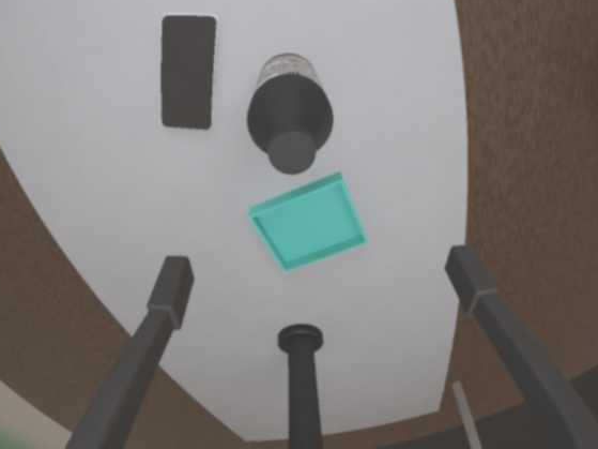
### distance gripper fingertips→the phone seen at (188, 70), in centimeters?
32.7 centimeters from the fingertips.

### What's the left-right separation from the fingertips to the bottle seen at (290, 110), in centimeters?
From here, 1.0 centimeters to the left.

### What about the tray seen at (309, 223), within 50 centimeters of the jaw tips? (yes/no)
yes

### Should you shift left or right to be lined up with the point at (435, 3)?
Right, I think.

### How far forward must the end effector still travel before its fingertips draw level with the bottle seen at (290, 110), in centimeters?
Still 13.8 centimeters.

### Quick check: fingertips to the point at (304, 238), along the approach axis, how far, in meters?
The point at (304, 238): 0.311 meters.

